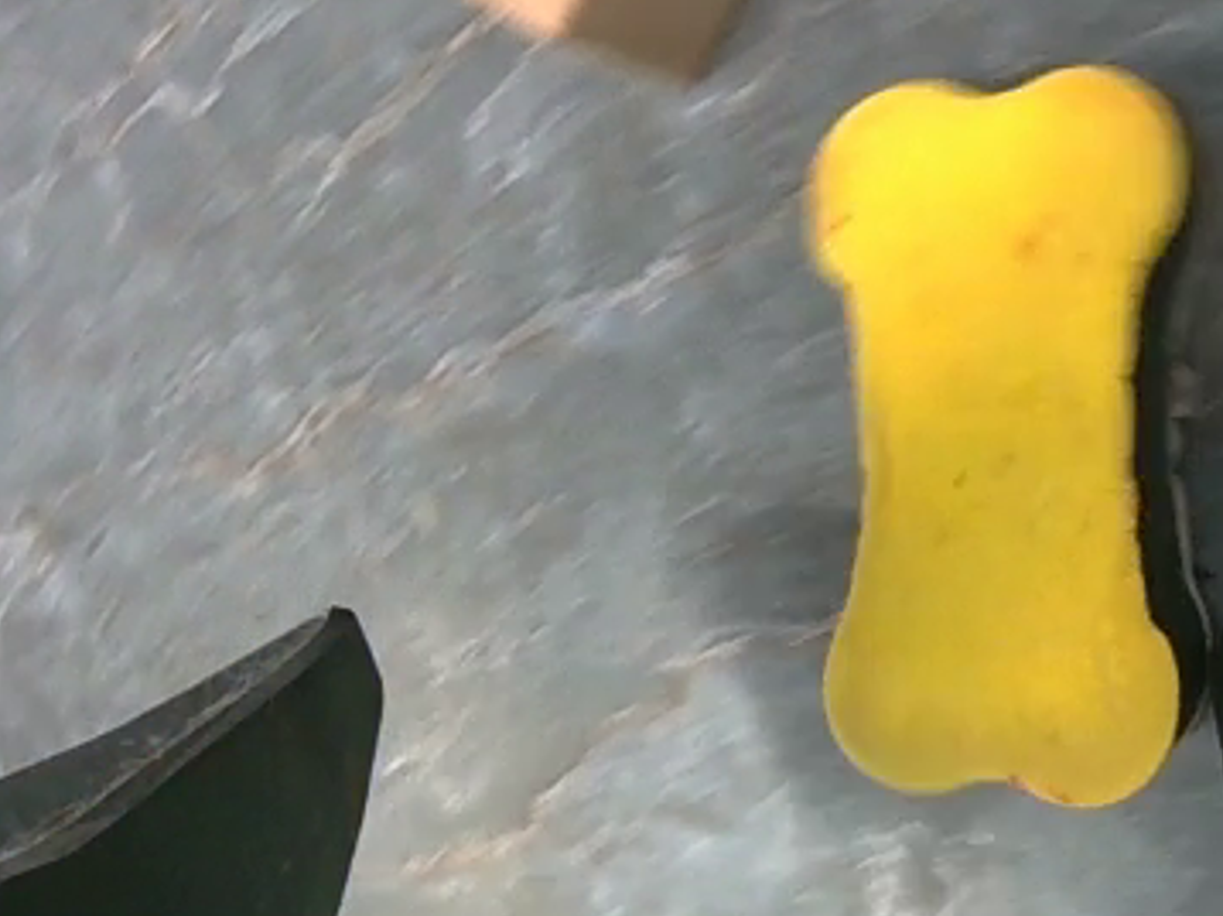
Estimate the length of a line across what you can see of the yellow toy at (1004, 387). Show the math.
Actual size ≈ 6.7 cm
Endpoints: (994, 96), (1019, 783)
Size in the image = √((1019 - 994)² + (783 - 96)²) = 687 px
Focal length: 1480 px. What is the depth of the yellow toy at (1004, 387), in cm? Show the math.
Distance = focal length · actual size / size in the image = 1480 · 6.7 / 687 = 14.4 cm
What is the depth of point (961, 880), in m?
0.170
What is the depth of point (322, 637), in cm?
13.4
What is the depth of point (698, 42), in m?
0.171
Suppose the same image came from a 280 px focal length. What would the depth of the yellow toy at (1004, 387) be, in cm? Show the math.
Distance = focal length · actual size / size in the image = 280 · 6.7 / 687 = 2.7 cm
